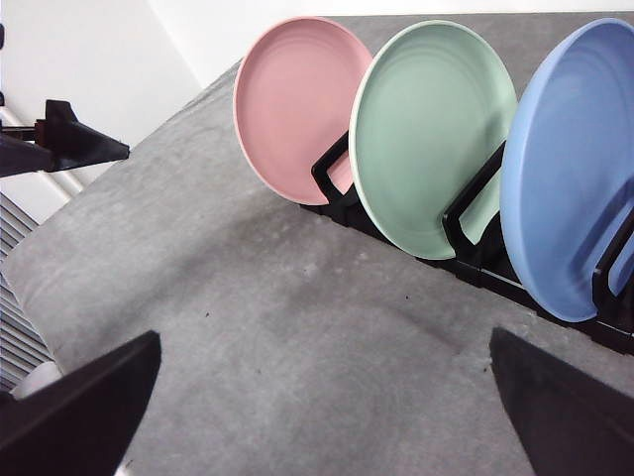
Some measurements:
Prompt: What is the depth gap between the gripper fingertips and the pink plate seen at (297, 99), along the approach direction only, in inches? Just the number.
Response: 16.9

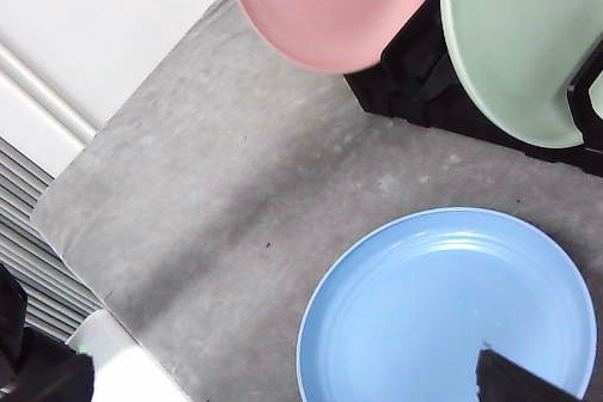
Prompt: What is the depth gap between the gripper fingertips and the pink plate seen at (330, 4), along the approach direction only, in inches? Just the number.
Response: 17.0

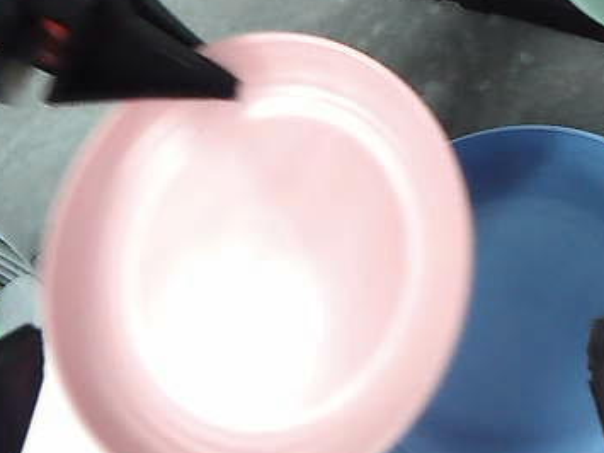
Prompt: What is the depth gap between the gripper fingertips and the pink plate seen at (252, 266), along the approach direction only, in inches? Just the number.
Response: 7.6

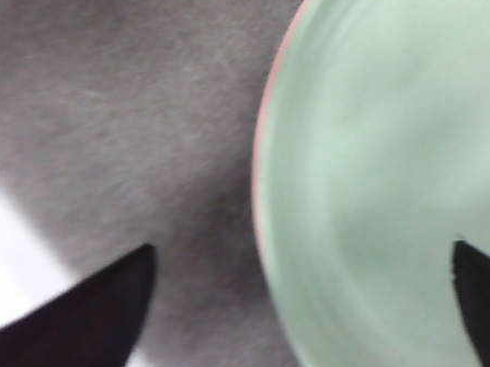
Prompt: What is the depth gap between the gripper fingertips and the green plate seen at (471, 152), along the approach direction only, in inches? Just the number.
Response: 3.1

